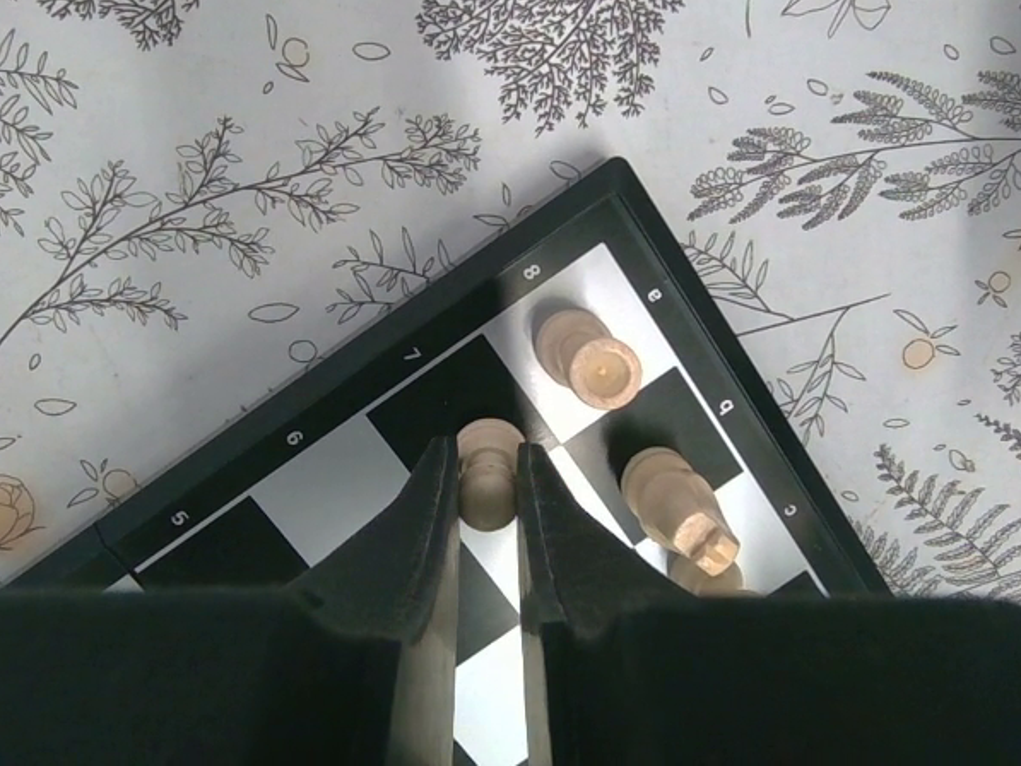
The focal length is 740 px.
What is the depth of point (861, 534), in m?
0.199
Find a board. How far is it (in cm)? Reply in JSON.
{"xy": [272, 493], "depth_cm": 16.4}
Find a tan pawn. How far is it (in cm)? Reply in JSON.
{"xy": [589, 363], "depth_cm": 13.3}
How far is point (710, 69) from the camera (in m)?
0.172
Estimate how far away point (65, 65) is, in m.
0.158
